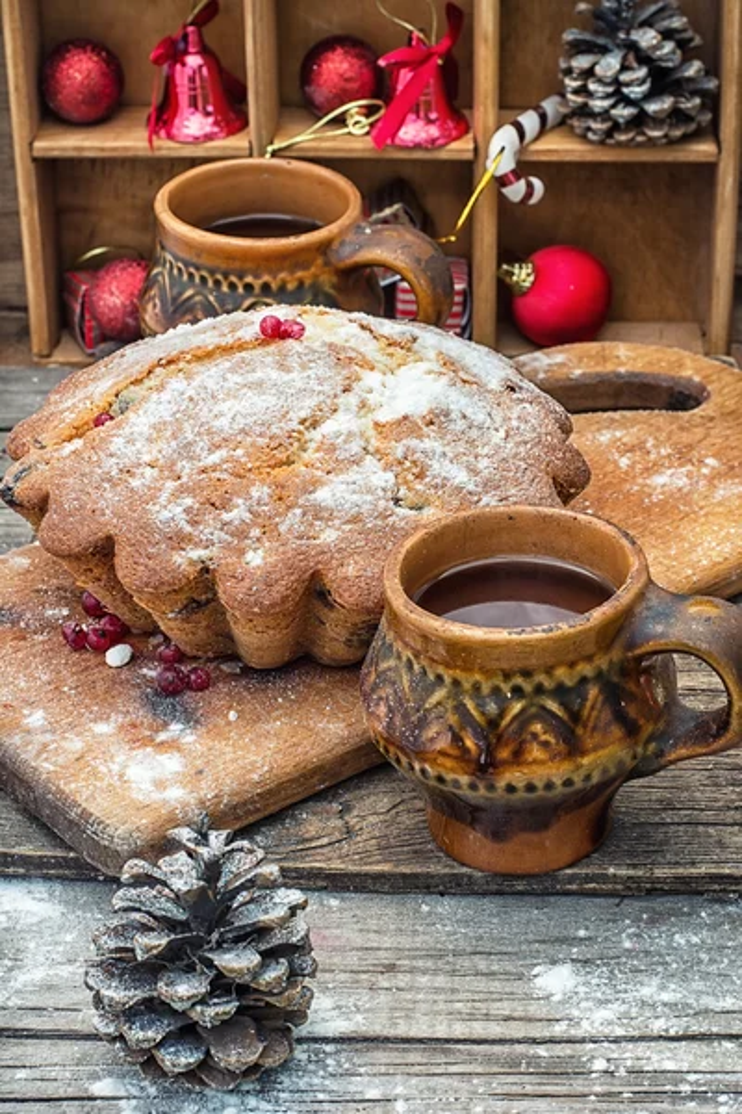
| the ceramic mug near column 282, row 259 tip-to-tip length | 11.5 cm |
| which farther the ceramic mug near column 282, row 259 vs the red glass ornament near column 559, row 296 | the red glass ornament |
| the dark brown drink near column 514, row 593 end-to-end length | 6.7 cm |
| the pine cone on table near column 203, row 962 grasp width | 6.9 cm |
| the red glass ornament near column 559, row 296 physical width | 4.7 cm |
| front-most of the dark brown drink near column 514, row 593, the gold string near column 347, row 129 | the dark brown drink |
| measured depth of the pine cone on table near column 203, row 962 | 88.8 cm |
